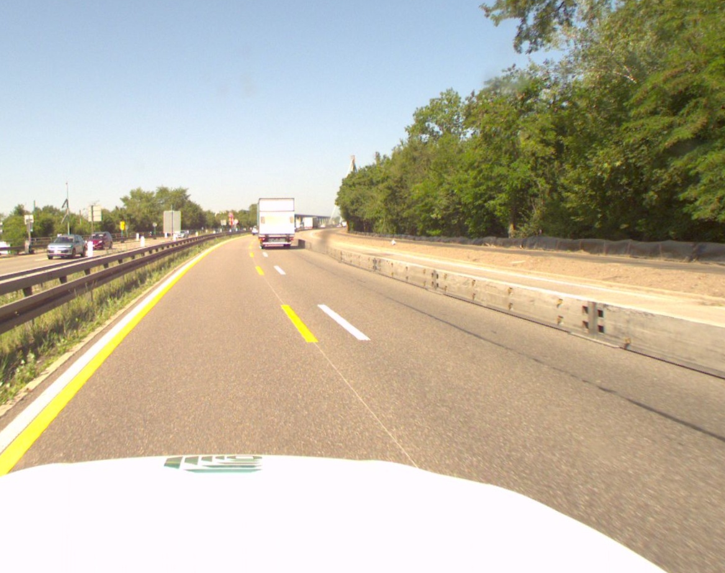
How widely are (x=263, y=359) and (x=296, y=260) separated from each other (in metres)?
19.9

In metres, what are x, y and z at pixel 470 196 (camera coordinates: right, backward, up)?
(5.96, -38.62, 5.40)

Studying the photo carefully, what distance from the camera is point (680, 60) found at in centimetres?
2094

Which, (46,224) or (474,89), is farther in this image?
(46,224)

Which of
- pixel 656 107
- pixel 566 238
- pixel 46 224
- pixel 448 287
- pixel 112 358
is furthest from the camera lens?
pixel 46 224

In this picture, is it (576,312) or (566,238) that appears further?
(566,238)

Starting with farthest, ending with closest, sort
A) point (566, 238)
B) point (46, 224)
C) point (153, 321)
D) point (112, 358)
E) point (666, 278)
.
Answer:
point (46, 224) → point (566, 238) → point (666, 278) → point (153, 321) → point (112, 358)

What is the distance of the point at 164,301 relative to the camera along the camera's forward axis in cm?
1198

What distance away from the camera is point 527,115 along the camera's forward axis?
34016 mm

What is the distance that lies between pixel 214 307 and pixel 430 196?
3586 centimetres

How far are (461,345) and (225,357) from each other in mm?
3016

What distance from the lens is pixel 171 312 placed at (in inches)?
412

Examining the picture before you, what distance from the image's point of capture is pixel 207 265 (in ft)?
77.3

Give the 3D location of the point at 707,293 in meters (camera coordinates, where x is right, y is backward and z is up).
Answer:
(6.40, -14.01, -0.04)

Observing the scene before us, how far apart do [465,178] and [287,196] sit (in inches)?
433

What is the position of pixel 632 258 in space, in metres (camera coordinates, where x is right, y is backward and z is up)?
(7.88, -21.47, 0.97)

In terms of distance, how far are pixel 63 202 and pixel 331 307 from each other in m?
67.1

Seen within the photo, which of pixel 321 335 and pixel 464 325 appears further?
pixel 464 325

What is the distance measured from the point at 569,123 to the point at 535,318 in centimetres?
1966

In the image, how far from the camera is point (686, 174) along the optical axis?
22.5m

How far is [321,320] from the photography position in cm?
999

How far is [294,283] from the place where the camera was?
16022 mm

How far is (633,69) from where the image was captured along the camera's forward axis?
32.7 m
